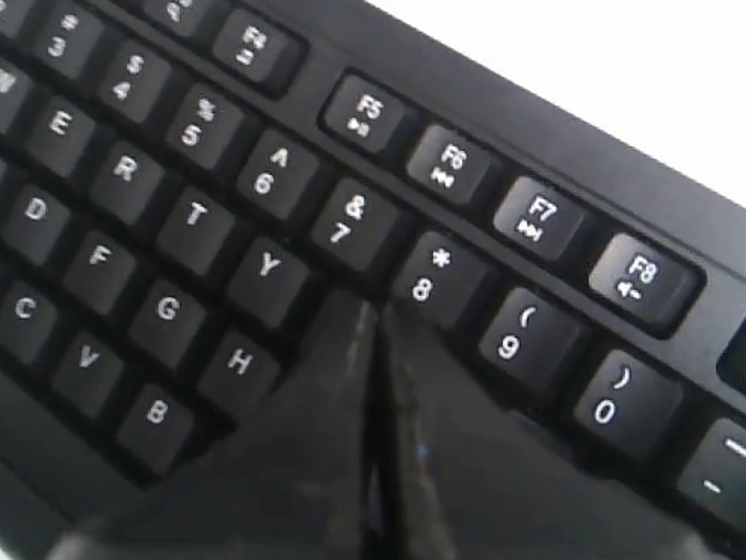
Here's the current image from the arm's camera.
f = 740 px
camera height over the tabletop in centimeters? approximately 16.1 cm
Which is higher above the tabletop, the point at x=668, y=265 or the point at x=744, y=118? the point at x=668, y=265
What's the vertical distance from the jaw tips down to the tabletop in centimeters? approximately 4.1 cm
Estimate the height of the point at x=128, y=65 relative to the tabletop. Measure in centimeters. approximately 2.2 cm
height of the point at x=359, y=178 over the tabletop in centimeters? approximately 2.0 cm
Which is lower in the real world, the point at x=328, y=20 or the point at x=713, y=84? the point at x=713, y=84
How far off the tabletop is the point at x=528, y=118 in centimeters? approximately 2.1 cm
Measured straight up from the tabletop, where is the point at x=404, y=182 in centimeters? approximately 2.0 cm
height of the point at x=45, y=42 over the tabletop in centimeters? approximately 2.1 cm
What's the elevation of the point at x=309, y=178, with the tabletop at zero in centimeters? approximately 2.2 cm
